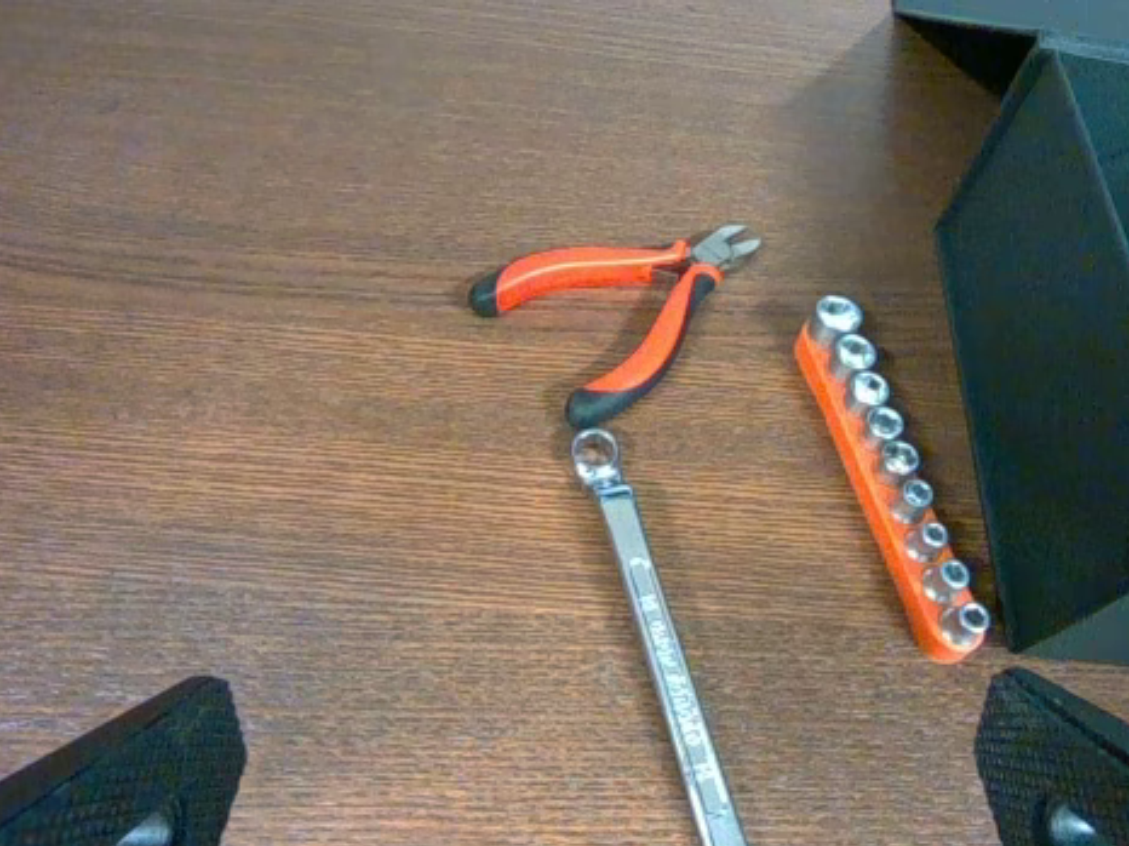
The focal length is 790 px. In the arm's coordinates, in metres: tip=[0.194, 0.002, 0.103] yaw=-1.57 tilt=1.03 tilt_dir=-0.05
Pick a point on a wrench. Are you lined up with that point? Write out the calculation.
Wrench: at (657, 643)
Going straight down, the gripper lands at: (565, 832)
Error right in the image ≈ 0.022 m
Error up in the image ≈ 0.045 m
Image right, in the arm's axes = (cos(yaw), sin(yaw)) = (cos(-1.57), sin(-1.57)) = (0.001, -1.000)
Image up, in the arm's axes = (-sin(yaw), cos(yaw)) = (1.000, 0.001)
Move = error right · image right + error up · image up = 0.022 · (0.001, -1.000) + 0.045 · (1.000, 0.001) = (0.045, -0.022) m
Goal = tip + move = (0.194, 0.002) + (0.045, -0.022) = (0.239, -0.020) m
Length of the move = √(0.045² + (-0.022)²) = 0.050 m
Lined up (within 0.02 m)? 0.050 ≥ 0.02, so no
